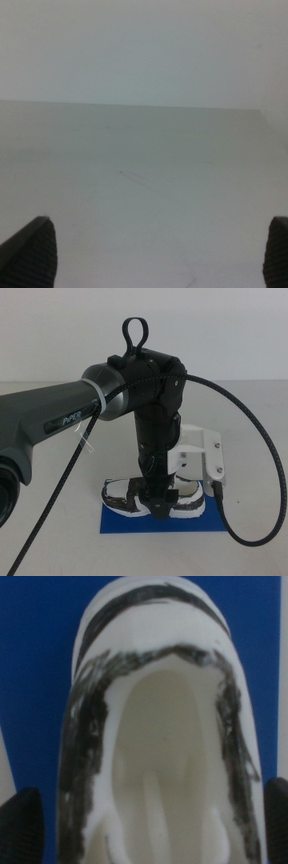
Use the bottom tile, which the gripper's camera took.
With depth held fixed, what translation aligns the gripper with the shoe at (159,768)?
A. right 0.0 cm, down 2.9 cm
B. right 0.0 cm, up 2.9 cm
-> B
